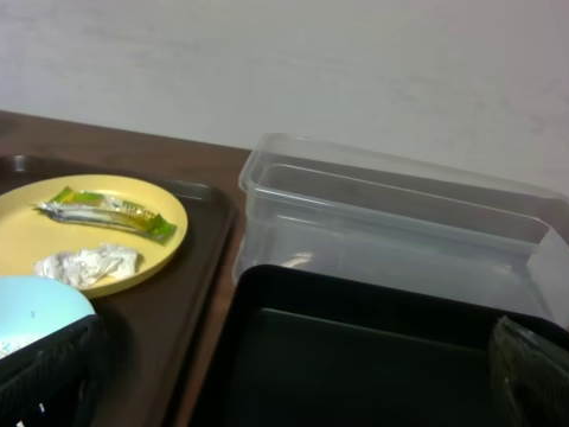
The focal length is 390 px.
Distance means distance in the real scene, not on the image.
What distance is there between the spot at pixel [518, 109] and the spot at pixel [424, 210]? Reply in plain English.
Straight-line distance, the spot at pixel [518, 109] to the spot at pixel [424, 210]: 0.283 m.

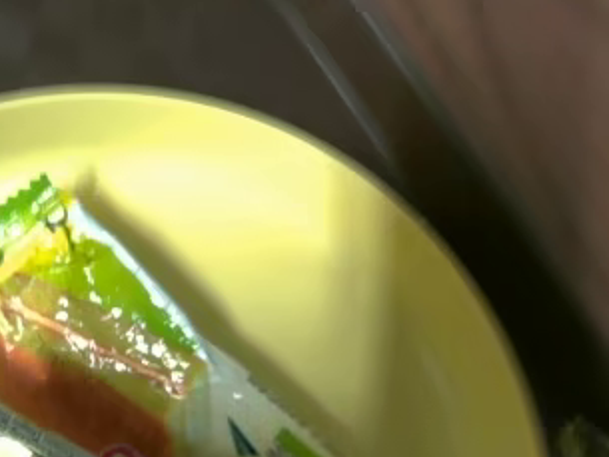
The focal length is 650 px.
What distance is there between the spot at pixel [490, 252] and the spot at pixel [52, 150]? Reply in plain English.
Straight-line distance, the spot at pixel [490, 252] to the spot at pixel [52, 150]: 0.118 m.

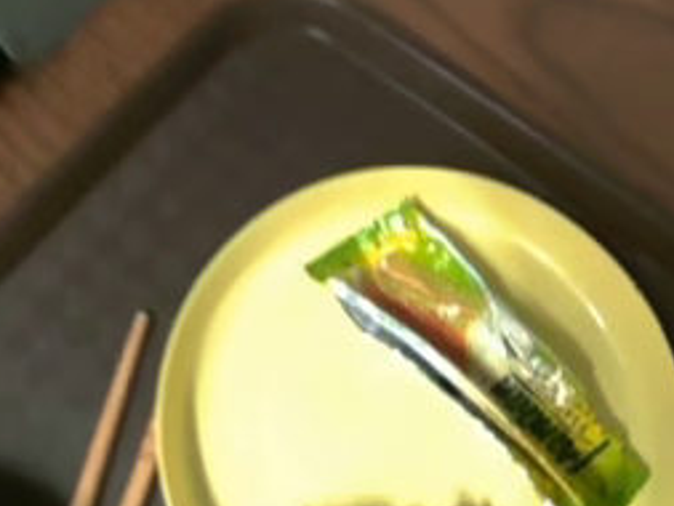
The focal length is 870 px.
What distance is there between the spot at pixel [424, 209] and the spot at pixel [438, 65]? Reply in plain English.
Straight-line distance, the spot at pixel [424, 209] to the spot at pixel [438, 65]: 0.070 m.

